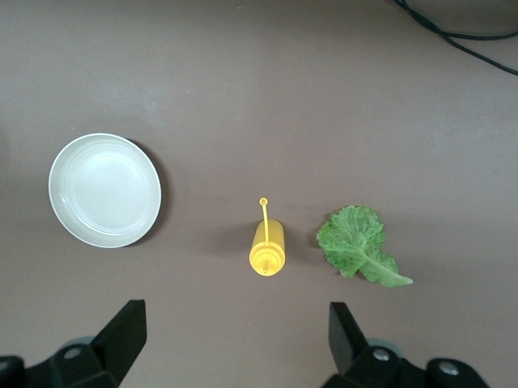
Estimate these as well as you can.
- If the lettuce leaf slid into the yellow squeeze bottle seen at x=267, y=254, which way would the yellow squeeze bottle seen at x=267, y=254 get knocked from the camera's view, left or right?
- Left.
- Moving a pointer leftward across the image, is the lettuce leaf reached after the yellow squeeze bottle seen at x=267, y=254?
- No.
